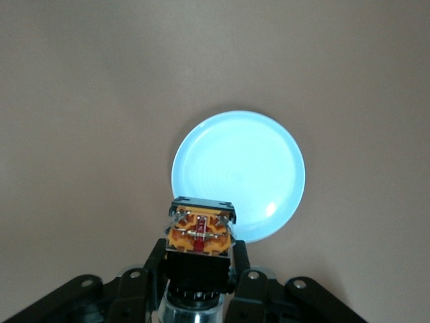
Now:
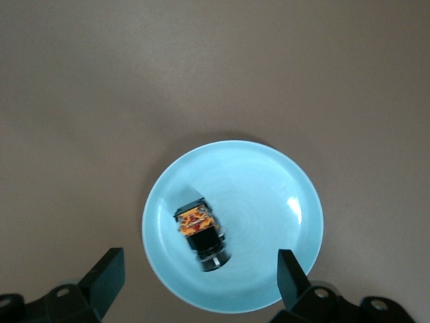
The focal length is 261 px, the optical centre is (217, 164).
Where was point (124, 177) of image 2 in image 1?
[171, 117]
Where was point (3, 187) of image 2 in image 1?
[81, 94]
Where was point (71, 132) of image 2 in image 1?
[145, 71]
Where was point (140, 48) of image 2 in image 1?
[216, 29]
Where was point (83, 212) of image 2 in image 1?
[132, 133]
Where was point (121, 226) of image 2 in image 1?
[156, 152]
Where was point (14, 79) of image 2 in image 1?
[118, 19]
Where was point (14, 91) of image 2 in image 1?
[115, 28]
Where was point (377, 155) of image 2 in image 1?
[354, 162]
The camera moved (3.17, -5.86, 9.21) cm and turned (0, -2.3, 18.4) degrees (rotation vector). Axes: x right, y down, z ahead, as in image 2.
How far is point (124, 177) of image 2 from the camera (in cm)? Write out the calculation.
Match in image 1: (171, 117)
Lens distortion: small
Without the rotation = (171, 117) rotated by (0, 2.3, -18.4) degrees = (169, 132)
Disparity in x = 169 - 124 = 45 px
Pixels from centre = 169 - 217 = -48 px
Depth = (focal length · move right - pixels from centre · move ahead) / disparity = (261 · 3.17 - (-48) · 9.21) / 45 = (827.37 - (-442.08)) / 45 = 1269.45 / 45 = 28.2 cm
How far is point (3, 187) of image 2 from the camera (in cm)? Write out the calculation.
Match in image 1: (81, 94)
Lens distortion: small
Without the rotation = (81, 94) rotated by (0, 2.3, -18.4) degrees = (79, 139)
Disparity in x = 79 - 3 = 76 px
Pixels from centre = 79 - 217 = -138 px
Depth = (focal length · move right - pixels from centre · move ahead) / disparity = (261 · 3.17 - (-138) · 9.21) / 76 = (827.37 - (-1270.98)) / 76 = 2098.35 / 76 = 27.6 cm
